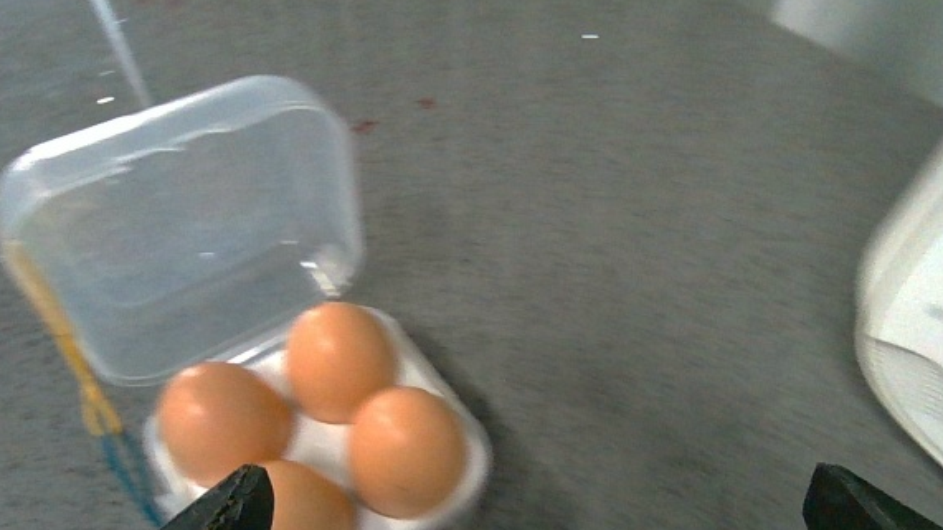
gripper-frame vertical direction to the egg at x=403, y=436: down
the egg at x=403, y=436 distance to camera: 8.3 inches
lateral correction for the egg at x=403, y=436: left: 1.2 inches
